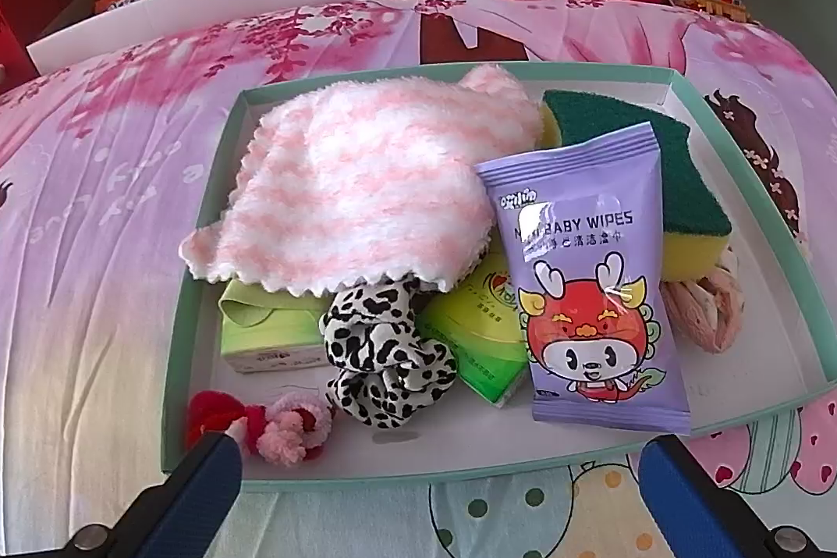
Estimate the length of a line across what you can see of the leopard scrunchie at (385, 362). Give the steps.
Physical span ≈ 4.1 cm
Opposite edges: (330, 362), (447, 348)
Apparent span = √((447 - 330)² + (362 - 348)²) = 118 px
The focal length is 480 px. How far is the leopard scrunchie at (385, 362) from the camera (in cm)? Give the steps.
Distance from the camera = focal length × physical span / apparent span = 480 × 4.1 / 118 = 16.7 cm
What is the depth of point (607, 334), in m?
0.144
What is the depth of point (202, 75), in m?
0.326
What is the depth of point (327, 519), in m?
0.166
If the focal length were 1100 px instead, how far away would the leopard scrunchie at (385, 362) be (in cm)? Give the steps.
Distance from the camera = focal length × physical span / apparent span = 1100 × 4.1 / 118 = 38.2 cm
